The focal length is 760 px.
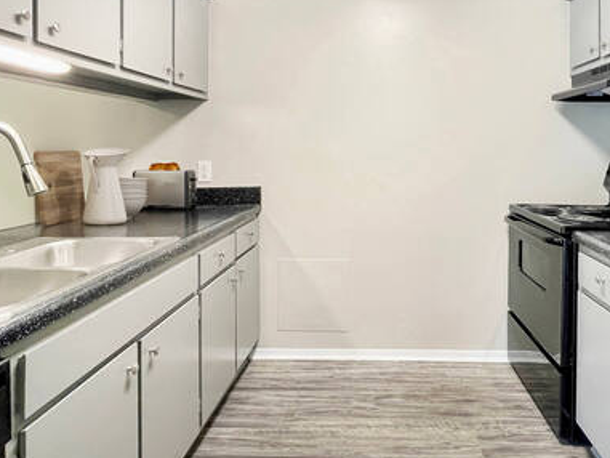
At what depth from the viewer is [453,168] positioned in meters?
4.21

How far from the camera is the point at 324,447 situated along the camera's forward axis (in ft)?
9.79

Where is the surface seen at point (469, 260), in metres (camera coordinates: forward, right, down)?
(4.22, 0.93, 0.18)

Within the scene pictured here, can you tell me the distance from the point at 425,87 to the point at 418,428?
1930mm

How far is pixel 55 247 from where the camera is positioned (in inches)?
99.4

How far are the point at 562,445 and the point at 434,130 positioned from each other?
76.1 inches

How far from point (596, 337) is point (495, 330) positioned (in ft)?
5.40

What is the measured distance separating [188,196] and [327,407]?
1263 millimetres

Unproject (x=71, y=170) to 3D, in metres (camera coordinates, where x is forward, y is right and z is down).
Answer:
(3.30, -0.97, -0.24)

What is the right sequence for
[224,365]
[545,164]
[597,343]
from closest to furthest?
[597,343], [224,365], [545,164]

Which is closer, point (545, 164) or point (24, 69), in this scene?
point (24, 69)

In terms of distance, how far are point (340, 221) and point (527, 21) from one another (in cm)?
150

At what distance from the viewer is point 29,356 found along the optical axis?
145 cm

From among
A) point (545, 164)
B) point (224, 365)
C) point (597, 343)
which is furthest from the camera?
point (545, 164)

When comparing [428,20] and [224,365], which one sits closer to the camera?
[224,365]

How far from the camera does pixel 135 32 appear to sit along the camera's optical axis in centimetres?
297

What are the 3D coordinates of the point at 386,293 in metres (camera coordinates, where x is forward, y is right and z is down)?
(4.30, 0.47, 0.37)

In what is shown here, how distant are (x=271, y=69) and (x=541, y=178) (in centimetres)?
162

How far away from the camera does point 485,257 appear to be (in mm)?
4209

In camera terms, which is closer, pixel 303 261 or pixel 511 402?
pixel 511 402

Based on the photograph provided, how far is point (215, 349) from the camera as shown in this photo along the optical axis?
3.16m

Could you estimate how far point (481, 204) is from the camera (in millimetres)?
4198

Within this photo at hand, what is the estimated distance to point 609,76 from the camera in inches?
119
